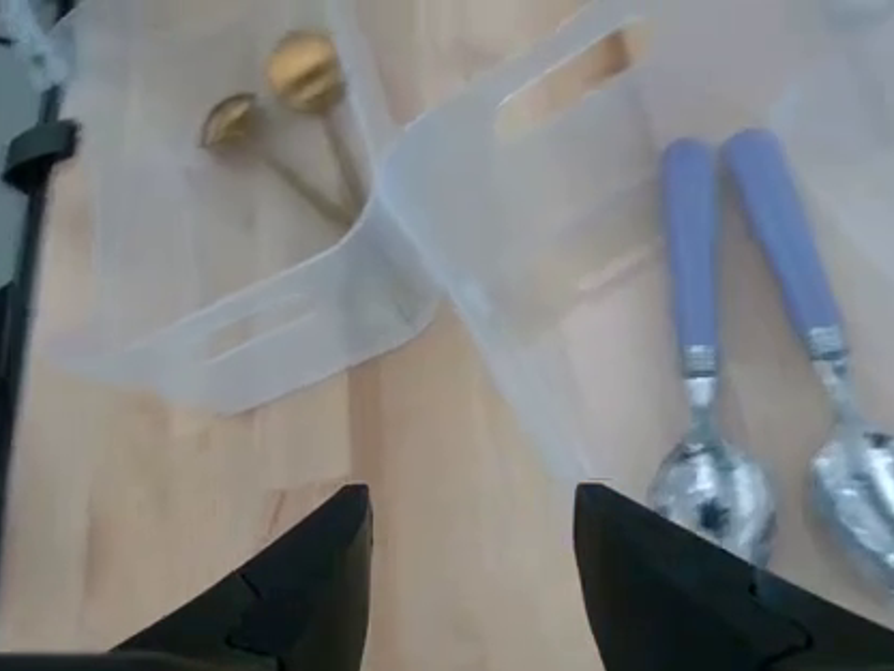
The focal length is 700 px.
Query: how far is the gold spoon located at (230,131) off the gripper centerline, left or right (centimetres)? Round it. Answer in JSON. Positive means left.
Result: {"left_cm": 11}
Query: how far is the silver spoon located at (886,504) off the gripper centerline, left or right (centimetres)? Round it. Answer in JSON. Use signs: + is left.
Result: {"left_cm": -12}
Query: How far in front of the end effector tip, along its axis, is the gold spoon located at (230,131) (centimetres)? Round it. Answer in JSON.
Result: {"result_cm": 29}
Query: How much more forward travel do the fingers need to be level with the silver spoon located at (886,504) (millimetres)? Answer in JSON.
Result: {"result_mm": 81}
